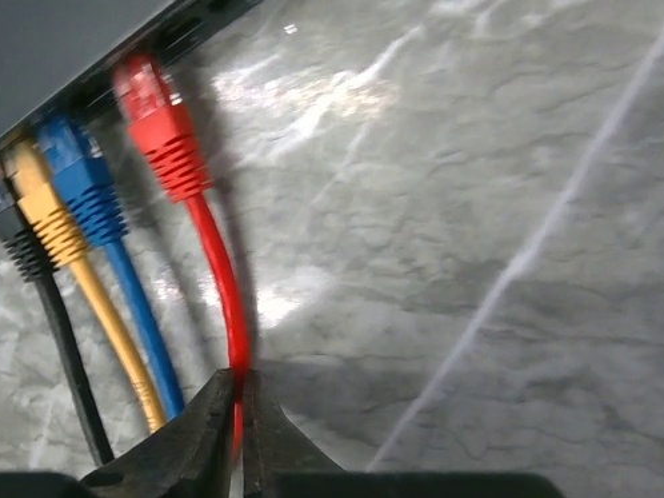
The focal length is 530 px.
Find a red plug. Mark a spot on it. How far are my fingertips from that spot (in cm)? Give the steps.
Where the fingertips would meet: pixel (238, 383), depth ≈ 14.9 cm
Red plug: pixel (162, 130), depth ≈ 12.4 cm
Forward = object depth − fingertip depth = 12.4 − 14.9 = -2.5 cm
Right of the fingertips ≈ -1.7 cm
Down from the fingertips ≈ -6.3 cm
Total distance = √(forward² + right² + down²) = √((-2.5)² + (-1.7)² + (-6.3)²) = 7.0 cm
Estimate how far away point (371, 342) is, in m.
0.137
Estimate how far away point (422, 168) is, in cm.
11.9
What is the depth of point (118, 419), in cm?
18.2
